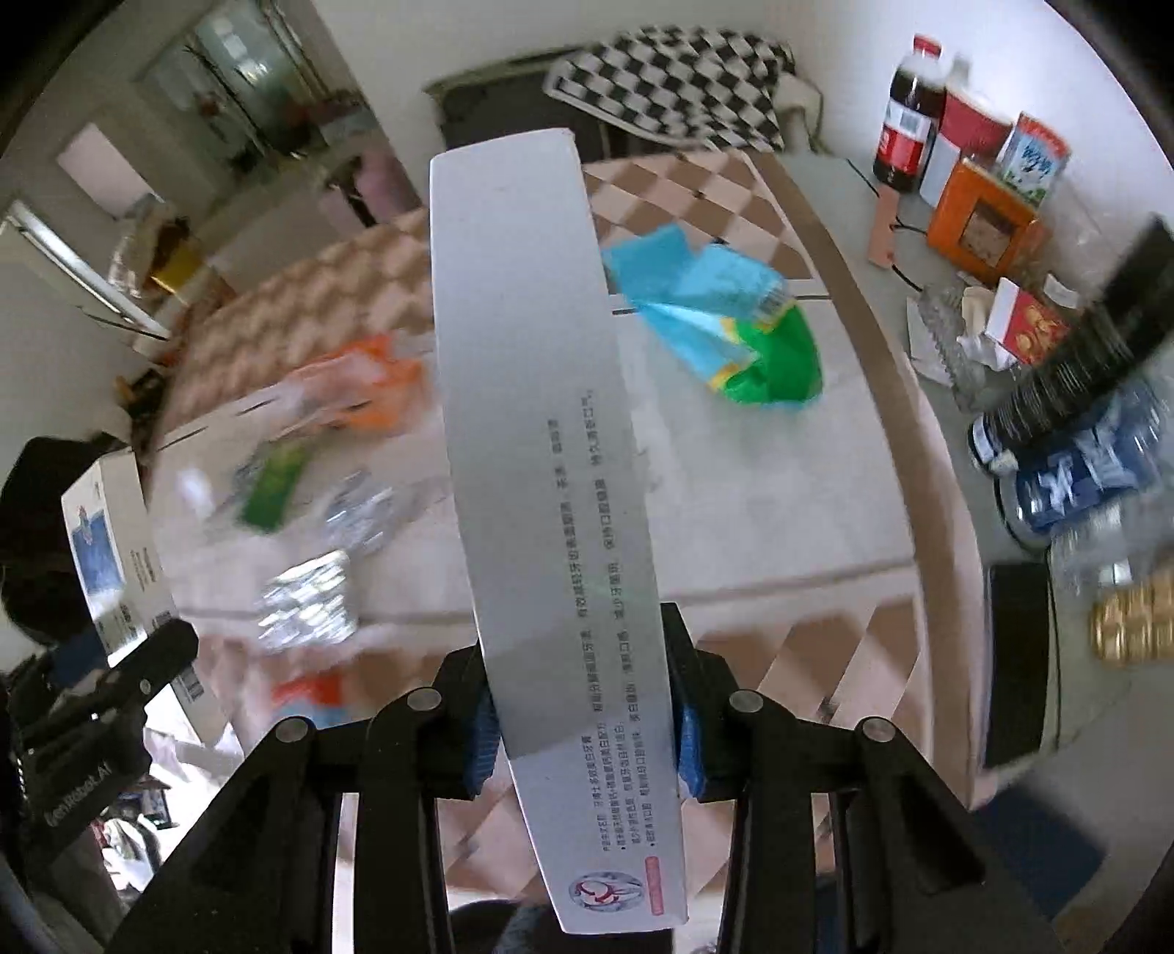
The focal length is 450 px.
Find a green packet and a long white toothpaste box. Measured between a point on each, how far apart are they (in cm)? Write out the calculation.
Green packet: pixel (739, 362), depth ≈ 23.9 cm
Long white toothpaste box: pixel (548, 492), depth ≈ 8.4 cm
Offset in the image plane ≈ 12.2 cm
Depth offset = 23.9 − 8.4 = 15.5 cm
Straight-line distance = √(offset in the image plane² + depth offset²) = √(12.2² + 15.5²) = 19.7 cm
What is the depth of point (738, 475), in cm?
24.5
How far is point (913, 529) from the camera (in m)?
0.215
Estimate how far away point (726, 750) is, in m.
0.067
